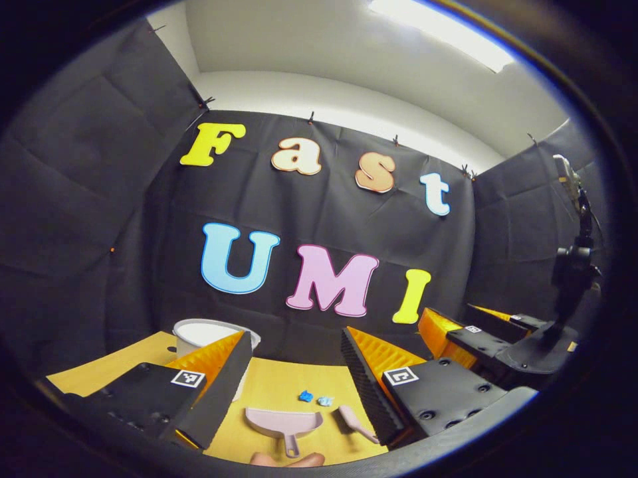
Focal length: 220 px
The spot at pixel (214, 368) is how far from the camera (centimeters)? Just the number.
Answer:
7.6
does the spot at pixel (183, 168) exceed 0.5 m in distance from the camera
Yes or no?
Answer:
Yes
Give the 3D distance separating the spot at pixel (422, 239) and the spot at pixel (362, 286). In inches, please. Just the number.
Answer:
15.1
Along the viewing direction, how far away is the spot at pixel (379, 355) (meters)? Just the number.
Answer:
0.097
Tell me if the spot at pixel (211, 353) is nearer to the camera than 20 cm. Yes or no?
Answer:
Yes
